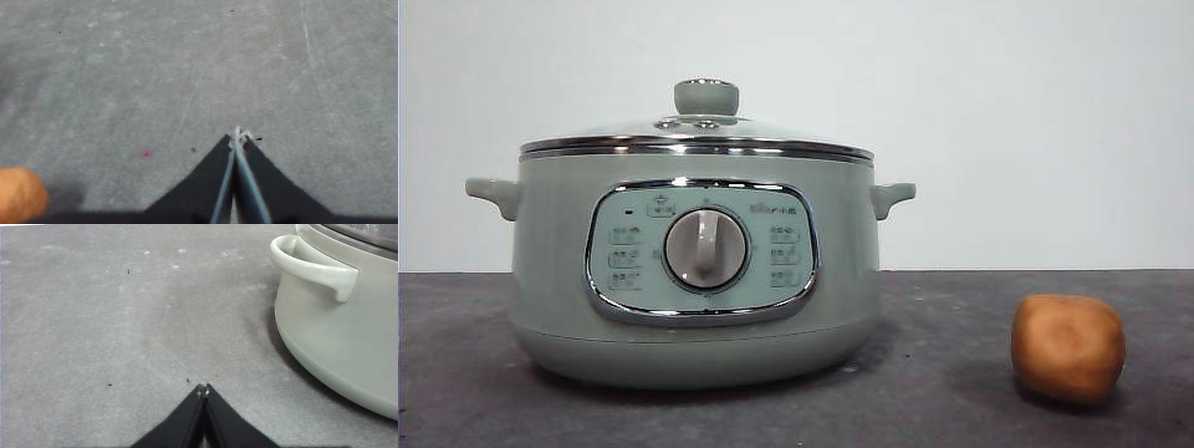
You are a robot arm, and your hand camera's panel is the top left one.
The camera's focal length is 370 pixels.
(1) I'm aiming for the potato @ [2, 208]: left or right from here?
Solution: left
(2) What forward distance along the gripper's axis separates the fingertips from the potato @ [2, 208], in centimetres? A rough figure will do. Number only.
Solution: 5
